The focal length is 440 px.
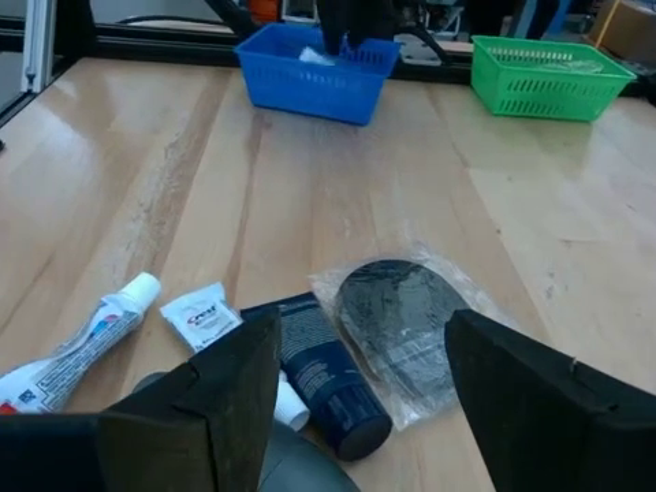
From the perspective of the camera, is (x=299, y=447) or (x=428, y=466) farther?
(x=428, y=466)

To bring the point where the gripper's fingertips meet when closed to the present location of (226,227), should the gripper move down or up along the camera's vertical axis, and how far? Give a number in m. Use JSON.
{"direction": "up", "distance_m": 0.032}

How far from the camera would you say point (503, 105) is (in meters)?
0.488

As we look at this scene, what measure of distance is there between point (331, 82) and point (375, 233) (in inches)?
7.03

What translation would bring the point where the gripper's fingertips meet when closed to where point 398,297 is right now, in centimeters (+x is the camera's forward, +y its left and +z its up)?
(15.7, -3.2, -1.1)

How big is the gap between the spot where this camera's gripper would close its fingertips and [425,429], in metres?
0.127

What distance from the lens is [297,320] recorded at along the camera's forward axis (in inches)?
9.40

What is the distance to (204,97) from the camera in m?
0.464

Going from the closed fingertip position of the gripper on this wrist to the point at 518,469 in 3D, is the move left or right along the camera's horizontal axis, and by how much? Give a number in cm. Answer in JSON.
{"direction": "right", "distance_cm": 2.4}

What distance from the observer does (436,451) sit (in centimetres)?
20.3

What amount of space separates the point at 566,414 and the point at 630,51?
10.700ft

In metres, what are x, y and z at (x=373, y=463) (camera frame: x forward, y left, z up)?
(0.196, -0.020, -0.096)

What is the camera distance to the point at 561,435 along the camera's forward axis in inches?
2.55

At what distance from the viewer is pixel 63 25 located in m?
0.487

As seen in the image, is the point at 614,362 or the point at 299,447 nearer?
the point at 299,447

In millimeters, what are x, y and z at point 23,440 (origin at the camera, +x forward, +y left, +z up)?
(36, 25, -16)

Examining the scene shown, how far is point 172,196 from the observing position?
1.083 feet

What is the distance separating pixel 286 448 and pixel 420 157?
30.9cm

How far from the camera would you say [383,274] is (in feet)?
0.920

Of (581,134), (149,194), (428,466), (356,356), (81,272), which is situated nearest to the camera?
(428,466)

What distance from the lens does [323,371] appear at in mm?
204

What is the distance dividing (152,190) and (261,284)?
12.8cm

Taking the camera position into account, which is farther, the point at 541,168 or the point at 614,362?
the point at 541,168

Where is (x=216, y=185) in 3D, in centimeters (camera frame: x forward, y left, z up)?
(34.7, 8.6, 4.7)

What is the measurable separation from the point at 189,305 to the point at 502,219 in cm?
24.2

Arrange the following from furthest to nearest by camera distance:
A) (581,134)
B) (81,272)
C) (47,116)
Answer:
(581,134), (47,116), (81,272)

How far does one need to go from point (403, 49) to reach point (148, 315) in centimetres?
46.3
